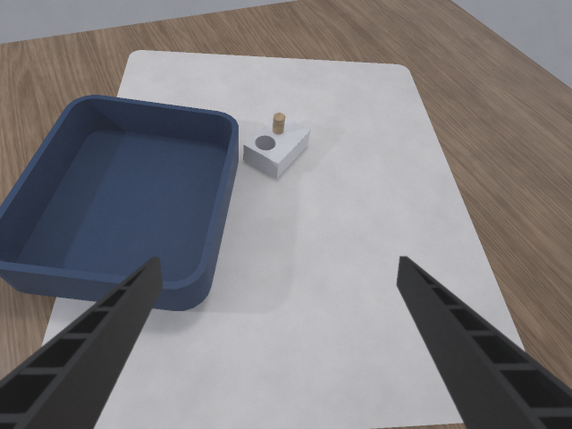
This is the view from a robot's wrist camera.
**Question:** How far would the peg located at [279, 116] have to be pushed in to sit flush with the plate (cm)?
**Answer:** 2.2

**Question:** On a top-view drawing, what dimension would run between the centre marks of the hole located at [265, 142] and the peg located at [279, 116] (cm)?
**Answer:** 2.8

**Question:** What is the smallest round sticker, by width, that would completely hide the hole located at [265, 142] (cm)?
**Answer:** 2.5

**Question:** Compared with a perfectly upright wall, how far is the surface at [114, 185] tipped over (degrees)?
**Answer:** 90

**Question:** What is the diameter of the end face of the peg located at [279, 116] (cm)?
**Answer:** 1.5

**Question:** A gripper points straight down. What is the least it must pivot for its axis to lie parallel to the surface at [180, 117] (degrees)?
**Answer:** 0

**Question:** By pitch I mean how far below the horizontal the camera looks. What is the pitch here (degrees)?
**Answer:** 54

